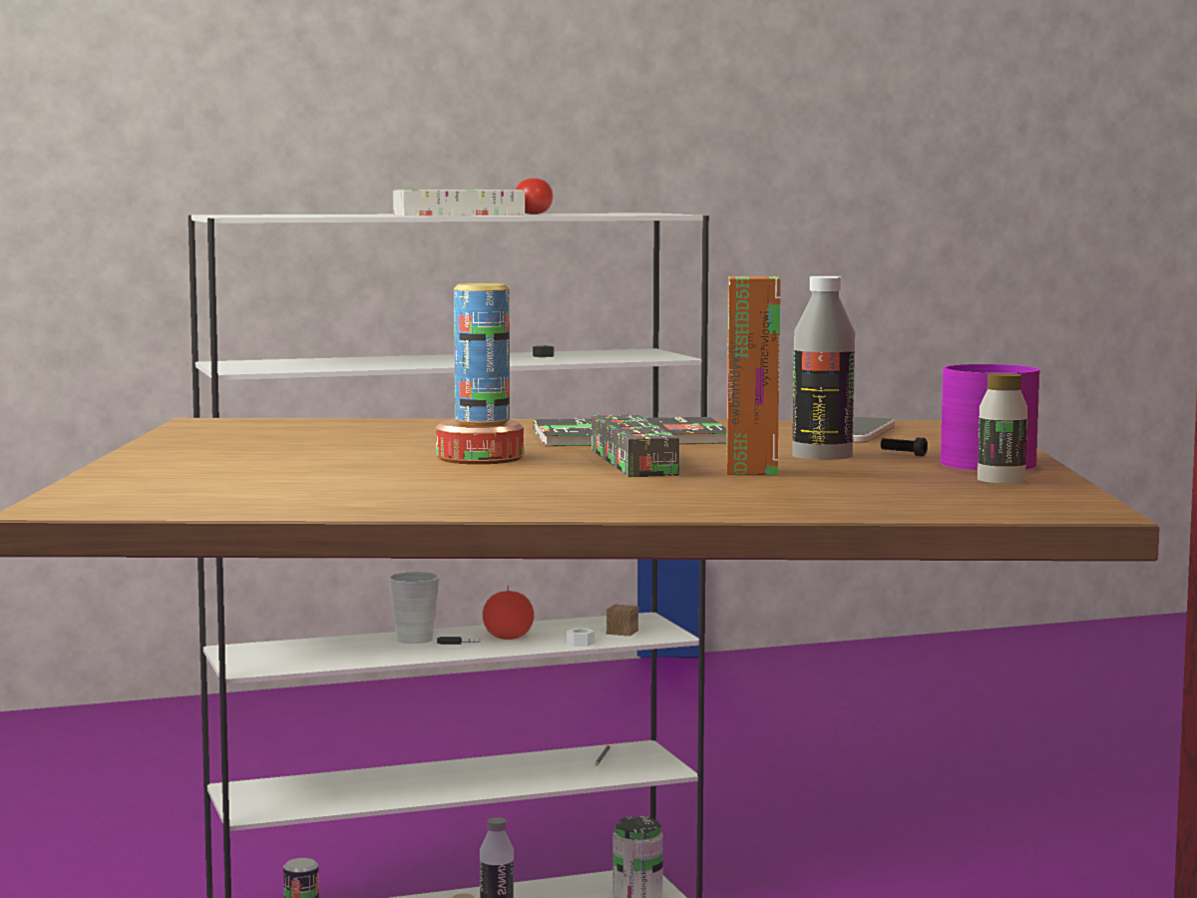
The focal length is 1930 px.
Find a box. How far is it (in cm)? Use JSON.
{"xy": [635, 445], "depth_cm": 175.5}
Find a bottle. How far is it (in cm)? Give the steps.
Position in the image: (824, 376)
Opposite edges: (822, 459), (825, 277)
Apparent size = √((825 − 822)² + (459 − 277)²) = 182 px
Actual size ≈ 17.7 cm
Depth = focal length × actual size / apparent size = 1930 × 17.7 / 182 = 187.7 cm
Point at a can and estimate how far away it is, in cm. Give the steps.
Position in the image: (482, 353)
Opposite edges: (481, 283), (481, 425)
Apparent size = 425 − 283 = 142 px
Actual size ≈ 13.5 cm
Depth = focal length × actual size / apparent size = 1930 × 13.5 / 142 = 183.5 cm
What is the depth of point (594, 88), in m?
4.562
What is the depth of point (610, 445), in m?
1.833
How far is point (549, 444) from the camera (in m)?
1.961
